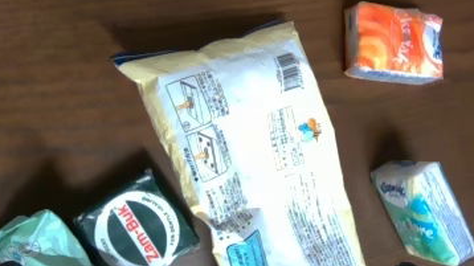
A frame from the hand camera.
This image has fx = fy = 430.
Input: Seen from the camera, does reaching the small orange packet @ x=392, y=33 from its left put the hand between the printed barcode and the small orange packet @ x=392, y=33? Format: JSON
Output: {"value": "yes"}
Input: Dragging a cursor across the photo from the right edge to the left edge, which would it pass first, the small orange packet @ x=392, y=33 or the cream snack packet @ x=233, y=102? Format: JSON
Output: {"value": "the small orange packet"}
